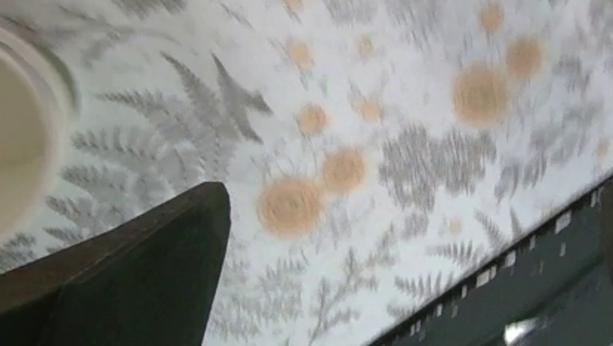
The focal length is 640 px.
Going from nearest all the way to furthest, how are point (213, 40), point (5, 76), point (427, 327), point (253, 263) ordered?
point (5, 76) → point (213, 40) → point (253, 263) → point (427, 327)

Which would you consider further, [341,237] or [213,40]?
[341,237]

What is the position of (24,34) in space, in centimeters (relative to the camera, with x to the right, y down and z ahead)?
(-15.1, -7.7, 37.4)

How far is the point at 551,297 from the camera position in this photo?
47.0cm

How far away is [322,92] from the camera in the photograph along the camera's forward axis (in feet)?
1.336

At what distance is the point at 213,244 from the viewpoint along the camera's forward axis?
0.482ft

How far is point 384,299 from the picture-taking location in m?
0.447

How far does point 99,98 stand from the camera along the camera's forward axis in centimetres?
38.7

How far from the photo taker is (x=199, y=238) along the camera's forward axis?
0.447 ft

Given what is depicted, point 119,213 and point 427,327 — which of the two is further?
point 427,327

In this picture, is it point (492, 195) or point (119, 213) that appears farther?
point (492, 195)

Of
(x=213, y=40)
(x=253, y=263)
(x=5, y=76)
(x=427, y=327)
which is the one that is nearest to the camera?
(x=5, y=76)

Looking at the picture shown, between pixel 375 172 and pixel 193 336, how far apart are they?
0.980 ft

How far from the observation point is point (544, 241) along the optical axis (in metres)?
0.459

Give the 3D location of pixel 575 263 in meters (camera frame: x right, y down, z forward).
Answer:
(0.205, 0.071, 0.468)

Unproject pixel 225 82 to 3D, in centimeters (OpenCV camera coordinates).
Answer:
(-4.7, -5.6, 39.6)

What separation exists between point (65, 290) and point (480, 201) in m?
0.384

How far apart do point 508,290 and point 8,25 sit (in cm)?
36.3

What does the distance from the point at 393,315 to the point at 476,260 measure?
70 mm

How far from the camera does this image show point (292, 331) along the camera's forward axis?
0.440 m

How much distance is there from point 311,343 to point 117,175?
166mm

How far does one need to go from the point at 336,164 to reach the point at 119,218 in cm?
13.3

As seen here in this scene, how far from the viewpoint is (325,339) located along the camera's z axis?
1.462 ft
